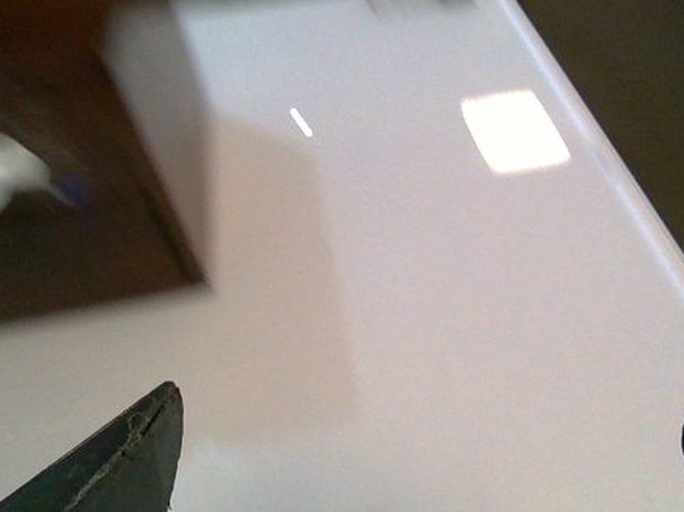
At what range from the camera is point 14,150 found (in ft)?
1.200

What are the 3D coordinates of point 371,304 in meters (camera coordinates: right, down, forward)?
(0.025, 0.040, 0.501)

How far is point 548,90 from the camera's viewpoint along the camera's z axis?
692 mm

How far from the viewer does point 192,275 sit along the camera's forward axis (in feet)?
1.538

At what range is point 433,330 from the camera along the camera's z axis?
480 mm

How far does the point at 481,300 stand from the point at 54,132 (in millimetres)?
329

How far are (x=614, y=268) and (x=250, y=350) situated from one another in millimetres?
314

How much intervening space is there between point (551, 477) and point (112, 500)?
0.369 metres

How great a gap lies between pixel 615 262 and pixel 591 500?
0.221m

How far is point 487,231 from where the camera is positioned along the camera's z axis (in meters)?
0.550

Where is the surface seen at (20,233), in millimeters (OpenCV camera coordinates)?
(-208, -15, 410)

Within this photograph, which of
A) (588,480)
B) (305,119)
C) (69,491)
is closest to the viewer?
(69,491)

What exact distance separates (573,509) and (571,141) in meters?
0.394

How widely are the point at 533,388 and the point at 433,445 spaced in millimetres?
87

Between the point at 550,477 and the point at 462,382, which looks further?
the point at 462,382

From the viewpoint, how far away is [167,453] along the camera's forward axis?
0.314 feet

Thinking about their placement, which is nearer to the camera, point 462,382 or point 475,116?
point 462,382

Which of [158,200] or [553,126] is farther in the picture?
[553,126]

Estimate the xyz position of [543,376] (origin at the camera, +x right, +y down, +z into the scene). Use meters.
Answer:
(0.151, 0.090, 0.442)

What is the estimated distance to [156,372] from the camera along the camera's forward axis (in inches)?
18.46

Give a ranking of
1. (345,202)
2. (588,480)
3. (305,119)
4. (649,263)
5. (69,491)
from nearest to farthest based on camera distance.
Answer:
(69,491) → (588,480) → (649,263) → (345,202) → (305,119)

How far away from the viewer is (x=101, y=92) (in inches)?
13.66

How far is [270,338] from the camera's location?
1.587 ft
